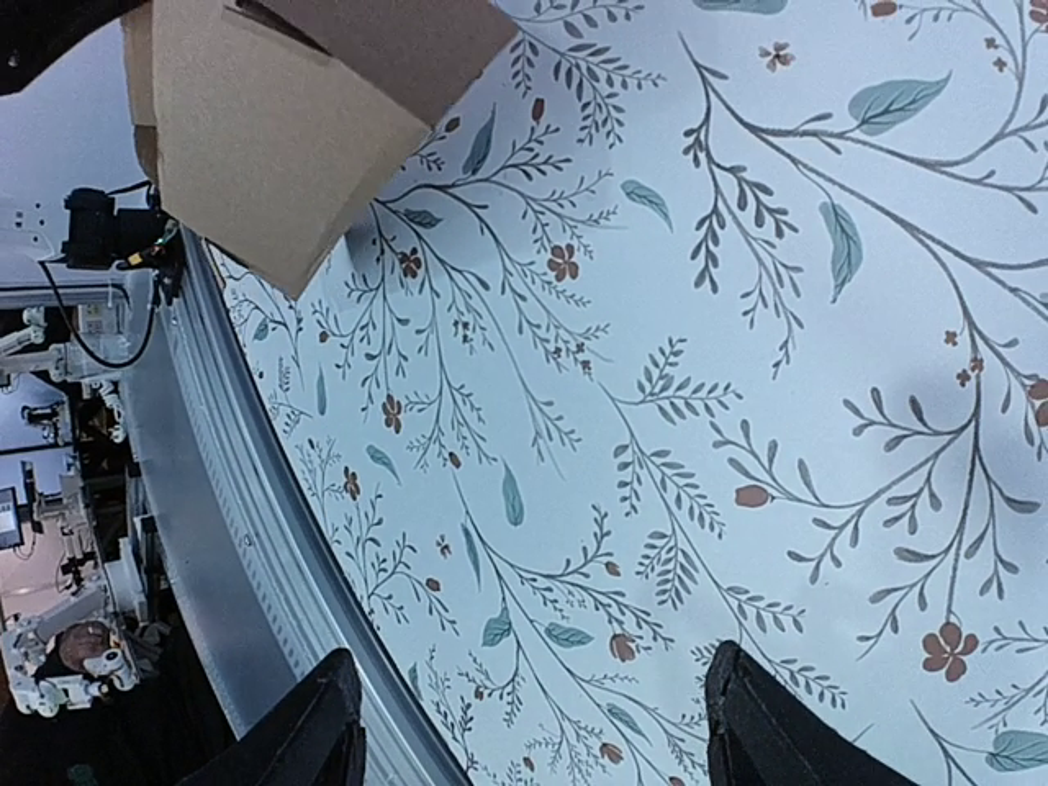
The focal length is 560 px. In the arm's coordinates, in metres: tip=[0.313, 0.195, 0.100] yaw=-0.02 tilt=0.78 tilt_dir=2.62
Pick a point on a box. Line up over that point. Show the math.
Box: at (279, 135)
Spot straight below the gripper: (726, 533)
Error right in the image ≈ -0.097 m
Error up in the image ≈ 0.126 m
Image right, in the arm's axes = (cos(yaw), sin(yaw)) = (cos(-0.02), sin(-0.02)) = (1.000, -0.020)
Image up, in the arm's axes = (-sin(yaw), cos(yaw)) = (0.020, 1.000)
Move = error right × image right + error up × image up = -0.097 × (1.000, -0.020) + 0.126 × (0.020, 1.000) = (-0.094, 0.128) m
New position = tip + move = (0.313, 0.195) + (-0.094, 0.128) = (0.219, 0.323) m
Length of the move = √((-0.094)² + 0.128²) = 0.159 m
Lined up already (within 0.02 m)? 0.159 ≥ 0.02, so no
